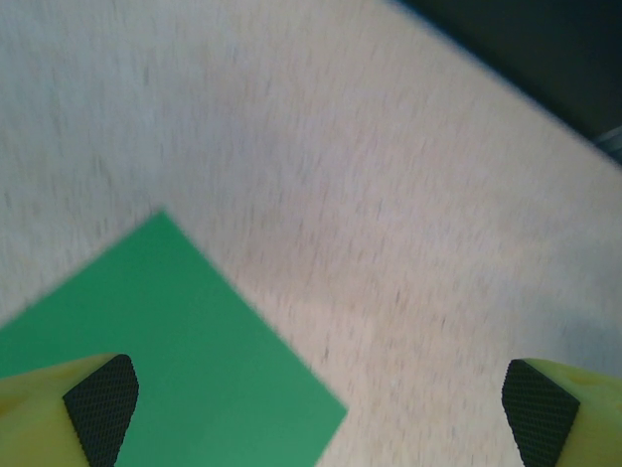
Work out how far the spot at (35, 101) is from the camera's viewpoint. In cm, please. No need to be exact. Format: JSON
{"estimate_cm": 23}

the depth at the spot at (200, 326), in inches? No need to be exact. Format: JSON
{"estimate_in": 10}

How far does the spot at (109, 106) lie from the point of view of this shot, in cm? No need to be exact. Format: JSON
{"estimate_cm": 25}

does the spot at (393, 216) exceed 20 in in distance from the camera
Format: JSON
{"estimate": false}

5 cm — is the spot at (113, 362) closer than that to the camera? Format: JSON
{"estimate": false}

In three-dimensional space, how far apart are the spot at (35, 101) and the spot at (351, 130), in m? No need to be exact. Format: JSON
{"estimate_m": 0.24}

